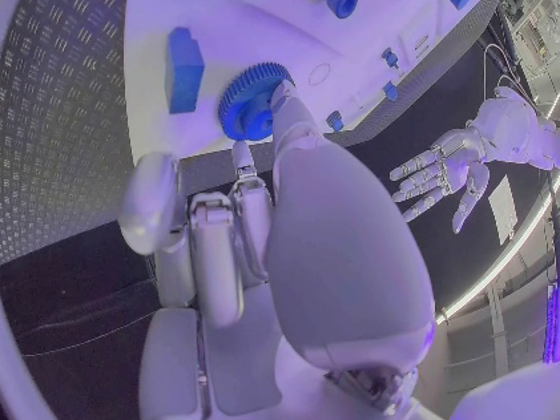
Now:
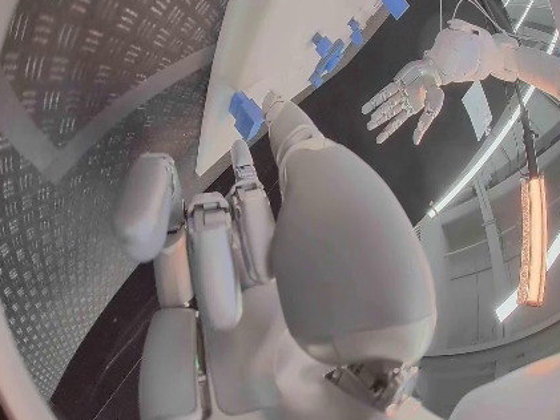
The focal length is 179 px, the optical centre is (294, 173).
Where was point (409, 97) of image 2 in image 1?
[446, 172]
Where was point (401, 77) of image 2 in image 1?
[439, 145]
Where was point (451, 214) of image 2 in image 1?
[459, 323]
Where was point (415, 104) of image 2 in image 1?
[453, 181]
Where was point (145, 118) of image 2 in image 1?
moved
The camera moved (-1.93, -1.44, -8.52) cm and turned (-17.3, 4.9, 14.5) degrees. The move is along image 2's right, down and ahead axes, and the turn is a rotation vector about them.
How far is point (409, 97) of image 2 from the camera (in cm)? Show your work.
Same point in image 1: (446, 172)
Lens distortion: too large to triangulate
Depth ≈ 34.6 cm
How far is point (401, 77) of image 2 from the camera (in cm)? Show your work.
Same point in image 1: (439, 145)
Lens distortion: too large to triangulate
Depth ≈ 33.6 cm
